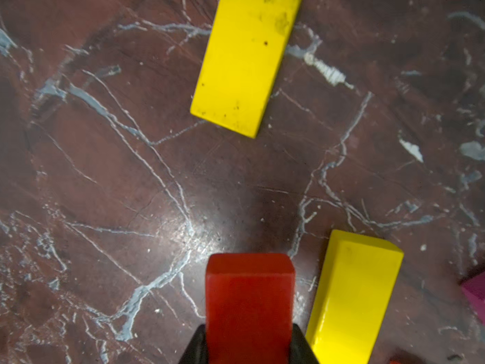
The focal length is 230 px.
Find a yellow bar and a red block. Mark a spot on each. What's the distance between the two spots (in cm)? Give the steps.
Yellow bar: at (252, 26), depth ≈ 9.2 cm
Red block: at (250, 281), depth ≈ 7.3 cm
Difference in the image plane ≈ 8.7 cm
Depth difference = 9.2 - 7.3 = 1.9 cm
Straight-line distance = √(difference in the image plane² + depth difference²) = √(8.7² + 1.9²) = 8.9 cm
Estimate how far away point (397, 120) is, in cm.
10.8
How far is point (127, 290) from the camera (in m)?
0.139
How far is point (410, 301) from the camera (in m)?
0.126
